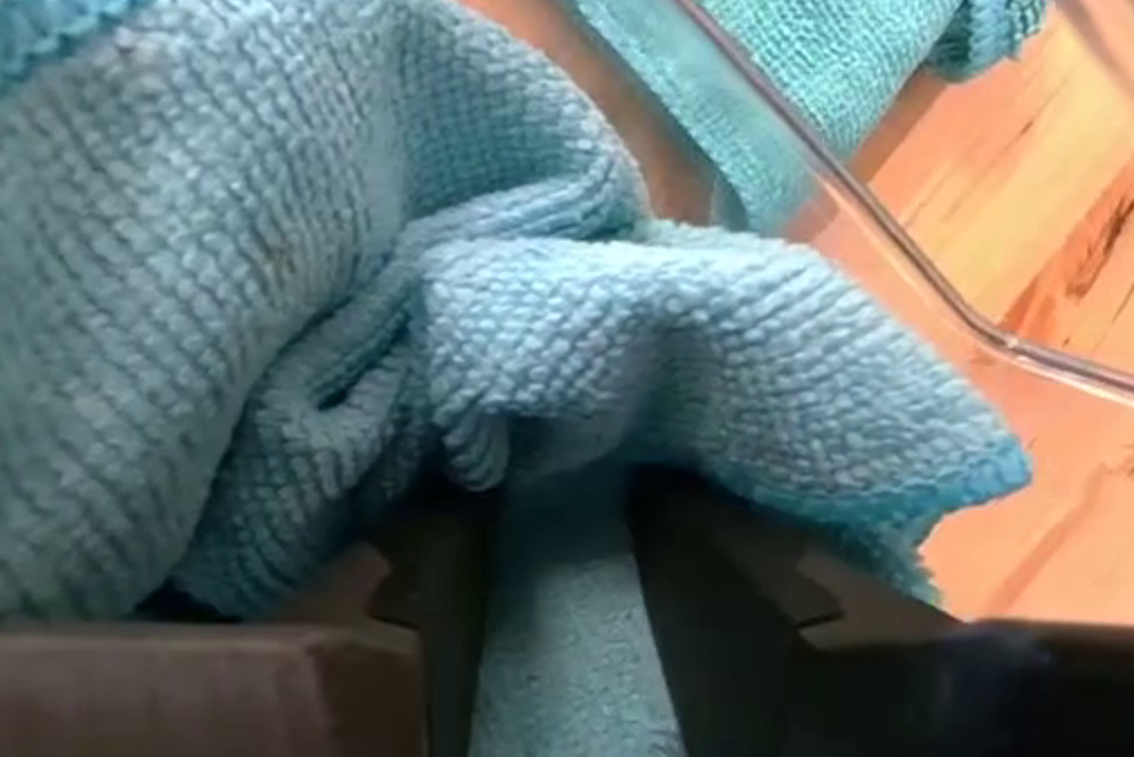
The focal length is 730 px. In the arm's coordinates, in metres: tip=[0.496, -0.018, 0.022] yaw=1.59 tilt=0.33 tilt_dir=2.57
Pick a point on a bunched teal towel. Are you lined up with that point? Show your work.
Bunched teal towel: at (230, 333)
Where the gripper would land: (571, 486)
Offset right in the picture ≈ -0.044 m
Offset up in the picture ≈ 0.024 m
Picture right, in the arm's axes = (cos(yaw), sin(yaw)) = (cos(1.59), sin(1.59)) = (-0.019, 1.000)
Picture up, in the arm's axes = (-sin(yaw), cos(yaw)) = (-1.000, -0.019)
Move = offset right × picture right + offset up × picture up = -0.044 × (-0.019, 1.000) + 0.024 × (-1.000, -0.019) = (-0.023, -0.044) m
Target = tip + move = (0.496, -0.018) + (-0.023, -0.044) = (0.473, -0.062) m
Length of the move = √((-0.023)² + (-0.044)²) = 0.050 m
Lined up (within 0.02 m)? 0.050 ≥ 0.02, so no
